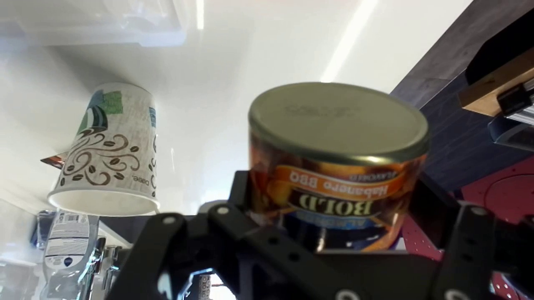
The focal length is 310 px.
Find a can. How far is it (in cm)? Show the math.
Location: (340, 136)
Edges: (250, 167), (421, 167)
Span in pixels = 421 - 250 = 171 px
True span ≈ 6.6 cm
Depth = focal length × true span / span in pixels = 310 × 6.6 / 171 = 12.0 cm
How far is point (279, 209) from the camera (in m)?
0.121
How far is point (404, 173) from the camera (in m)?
0.109
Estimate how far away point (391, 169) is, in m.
0.105
